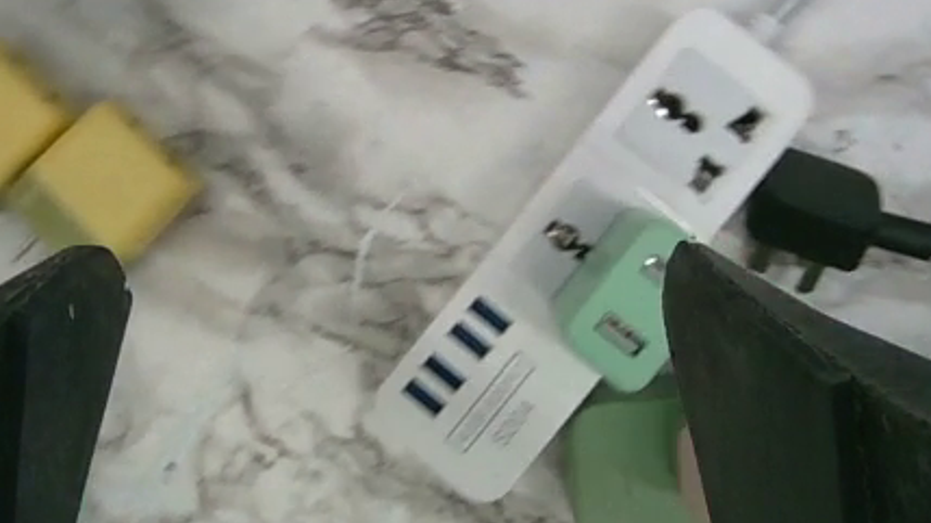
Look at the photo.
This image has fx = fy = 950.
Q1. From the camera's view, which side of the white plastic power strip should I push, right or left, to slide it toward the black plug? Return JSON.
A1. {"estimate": "left"}

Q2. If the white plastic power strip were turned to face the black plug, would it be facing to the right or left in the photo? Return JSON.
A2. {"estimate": "right"}

